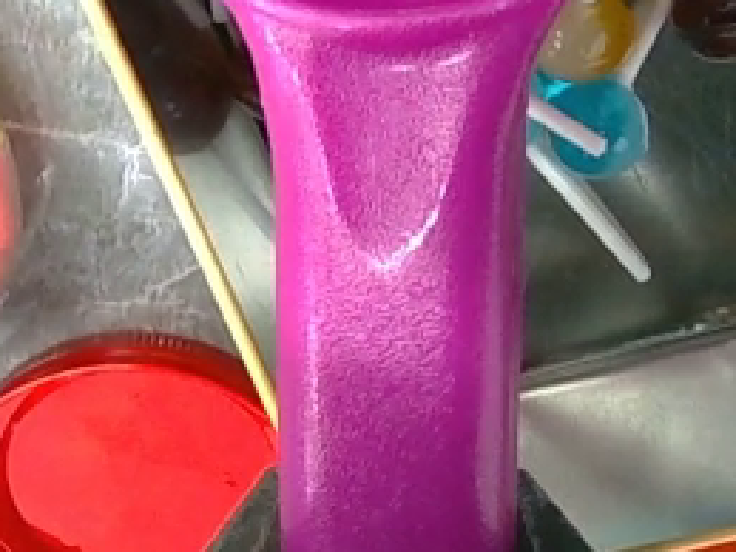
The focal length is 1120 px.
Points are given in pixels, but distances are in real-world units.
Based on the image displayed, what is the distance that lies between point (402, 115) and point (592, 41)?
63mm

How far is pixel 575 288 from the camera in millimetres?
187

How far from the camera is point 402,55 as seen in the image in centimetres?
9.7

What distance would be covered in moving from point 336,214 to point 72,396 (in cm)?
10.5

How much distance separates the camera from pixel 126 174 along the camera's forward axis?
174 millimetres

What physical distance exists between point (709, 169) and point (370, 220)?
9.7cm

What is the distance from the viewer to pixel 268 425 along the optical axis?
0.617 ft

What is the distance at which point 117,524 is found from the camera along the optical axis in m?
0.20

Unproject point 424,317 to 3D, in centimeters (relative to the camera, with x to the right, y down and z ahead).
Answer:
(0.5, 0.4, 10.0)

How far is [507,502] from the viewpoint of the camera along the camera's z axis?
10.5 centimetres

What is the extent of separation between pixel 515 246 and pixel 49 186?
0.10 meters

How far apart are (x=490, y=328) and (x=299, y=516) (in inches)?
1.01

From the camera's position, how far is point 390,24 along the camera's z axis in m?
0.10

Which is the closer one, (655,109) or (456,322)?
(456,322)

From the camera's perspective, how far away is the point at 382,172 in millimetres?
99

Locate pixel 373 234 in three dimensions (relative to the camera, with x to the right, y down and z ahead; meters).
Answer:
(0.001, -0.004, 0.100)

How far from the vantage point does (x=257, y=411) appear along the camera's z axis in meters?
0.19

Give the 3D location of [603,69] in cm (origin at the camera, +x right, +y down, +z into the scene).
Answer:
(3.3, -2.8, 15.5)

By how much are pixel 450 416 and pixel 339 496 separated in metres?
0.01

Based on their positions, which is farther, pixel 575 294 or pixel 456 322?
pixel 575 294
